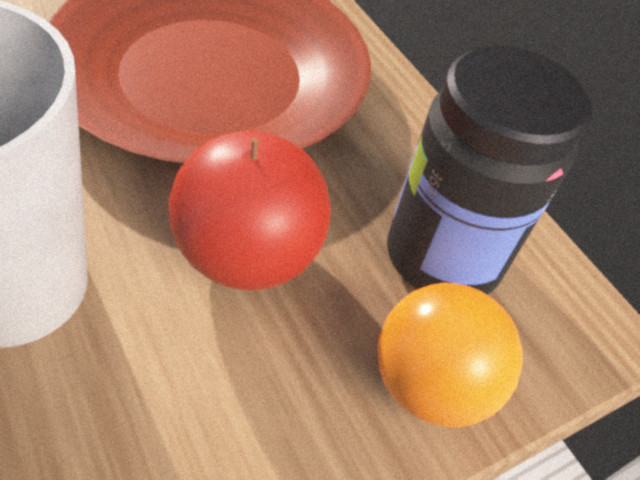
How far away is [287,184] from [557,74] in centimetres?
11.4

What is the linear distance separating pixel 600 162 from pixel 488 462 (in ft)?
1.96

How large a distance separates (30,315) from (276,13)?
0.851ft

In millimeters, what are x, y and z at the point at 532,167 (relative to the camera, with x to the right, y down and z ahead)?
(79, -27, 239)

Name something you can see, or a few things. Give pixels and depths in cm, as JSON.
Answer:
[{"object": "plate", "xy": [212, 70], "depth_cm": 38.9}]

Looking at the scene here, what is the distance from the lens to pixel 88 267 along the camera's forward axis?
0.974 feet

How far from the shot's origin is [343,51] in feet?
1.30

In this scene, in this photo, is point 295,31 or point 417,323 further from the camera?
point 295,31

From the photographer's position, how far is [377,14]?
1085 millimetres

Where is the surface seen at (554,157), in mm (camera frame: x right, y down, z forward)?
(86, -30, 235)

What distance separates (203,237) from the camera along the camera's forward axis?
10.14 inches

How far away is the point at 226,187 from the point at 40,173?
7.3cm

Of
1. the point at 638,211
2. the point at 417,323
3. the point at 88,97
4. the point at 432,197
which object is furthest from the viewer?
the point at 638,211

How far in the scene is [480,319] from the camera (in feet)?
0.78

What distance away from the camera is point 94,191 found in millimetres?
325

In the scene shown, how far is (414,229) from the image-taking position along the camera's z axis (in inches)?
11.17

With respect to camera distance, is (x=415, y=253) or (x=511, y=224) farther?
(x=415, y=253)

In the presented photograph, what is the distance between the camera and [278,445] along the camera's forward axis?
257 millimetres
